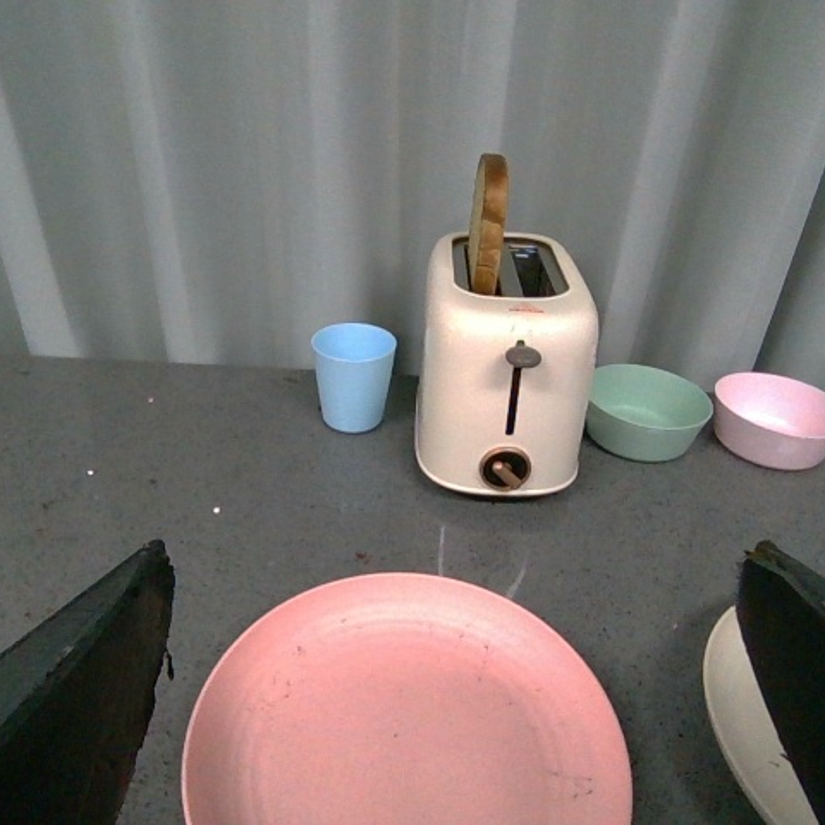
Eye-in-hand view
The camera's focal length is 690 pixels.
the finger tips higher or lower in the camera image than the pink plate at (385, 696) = higher
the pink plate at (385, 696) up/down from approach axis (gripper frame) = 10.9 inches down
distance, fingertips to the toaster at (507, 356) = 15.2 inches
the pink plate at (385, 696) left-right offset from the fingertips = 0.5 inches left
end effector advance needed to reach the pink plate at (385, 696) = 7.7 inches
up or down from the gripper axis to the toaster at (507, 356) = down
